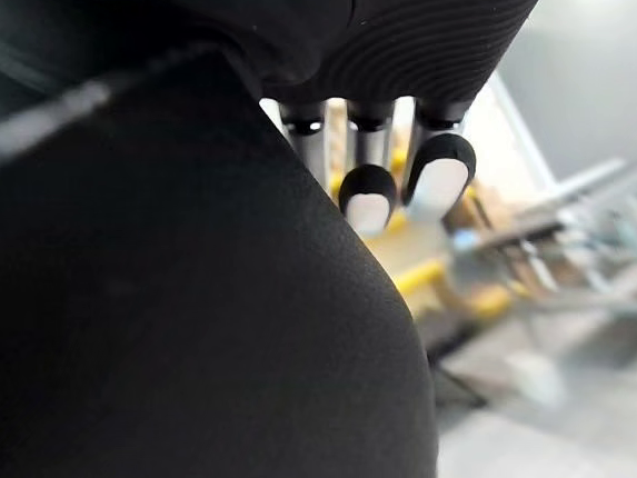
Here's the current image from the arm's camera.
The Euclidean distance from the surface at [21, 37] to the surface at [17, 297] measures 4.5 centimetres.
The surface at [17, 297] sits 4.5 centimetres from the camera.
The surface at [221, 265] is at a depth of 5.4 centimetres.
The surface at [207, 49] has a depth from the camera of 5.8 centimetres.
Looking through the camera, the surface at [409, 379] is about 7.7 centimetres away.
